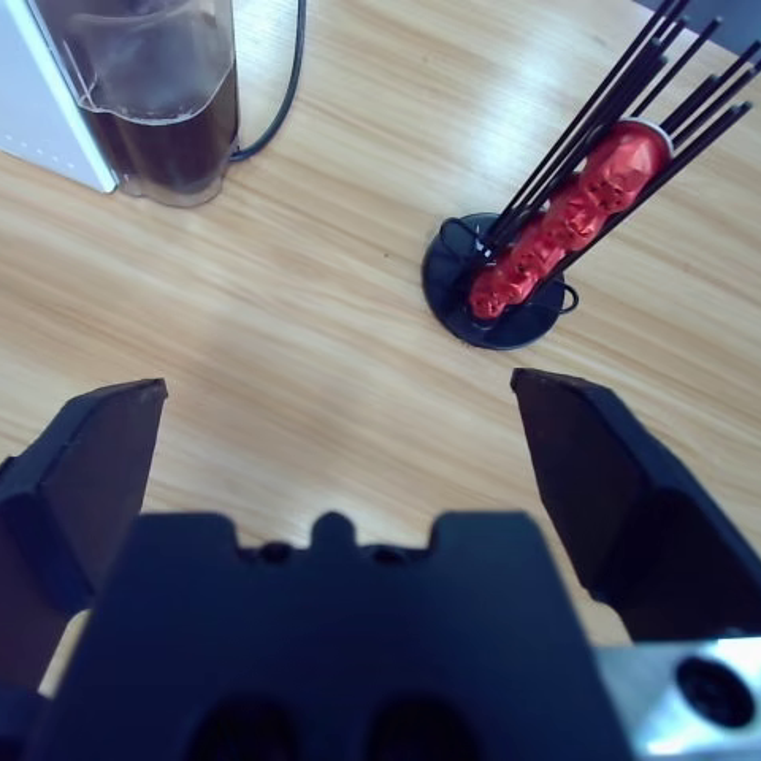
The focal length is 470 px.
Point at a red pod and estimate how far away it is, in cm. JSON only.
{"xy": [630, 157], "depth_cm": 19.5}
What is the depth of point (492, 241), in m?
0.340
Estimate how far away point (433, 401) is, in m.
0.339
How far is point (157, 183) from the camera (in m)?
0.321
